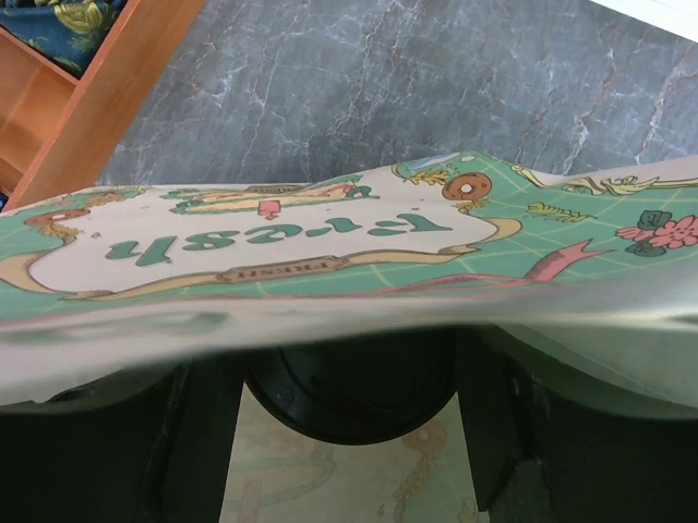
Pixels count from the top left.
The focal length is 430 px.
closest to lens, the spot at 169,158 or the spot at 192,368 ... The spot at 192,368.
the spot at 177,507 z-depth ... 8.7 centimetres.
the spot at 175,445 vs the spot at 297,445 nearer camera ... The spot at 175,445.
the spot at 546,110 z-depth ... 27.5 centimetres.
